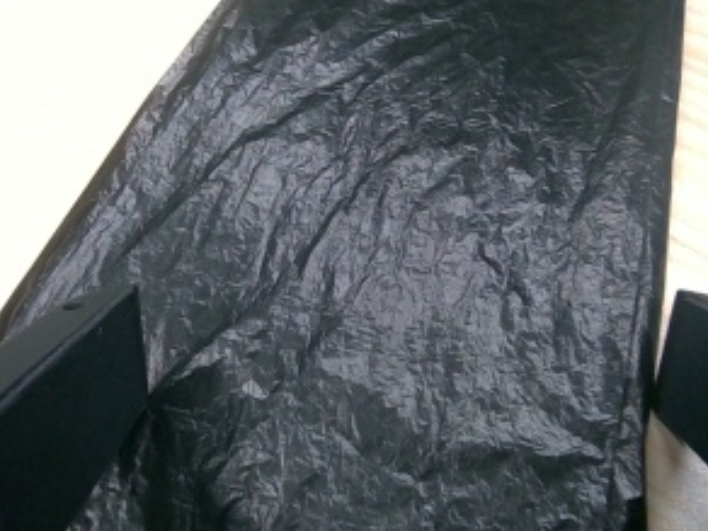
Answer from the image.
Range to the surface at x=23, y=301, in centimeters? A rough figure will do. 10 cm
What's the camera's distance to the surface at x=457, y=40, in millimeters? 138 mm
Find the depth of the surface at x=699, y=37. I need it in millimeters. 141 mm
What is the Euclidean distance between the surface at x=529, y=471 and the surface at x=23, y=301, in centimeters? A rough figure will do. 10 cm
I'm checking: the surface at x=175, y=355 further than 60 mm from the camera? Yep
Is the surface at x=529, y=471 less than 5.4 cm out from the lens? Nope
